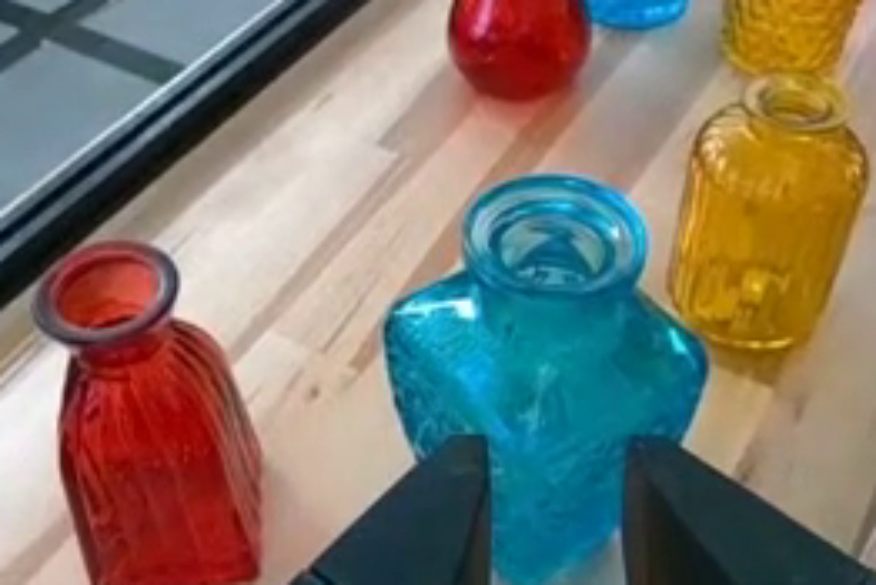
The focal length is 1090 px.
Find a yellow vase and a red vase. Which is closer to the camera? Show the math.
Yellow vase: pixel (774, 198), depth ~ 36.1 cm
Red vase: pixel (155, 436), depth ~ 29.7 cm
Compare the depths: 29.7 < 36.1
Closer to the camera: red vase
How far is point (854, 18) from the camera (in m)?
0.529
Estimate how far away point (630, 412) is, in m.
0.281
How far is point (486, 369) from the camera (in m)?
0.276
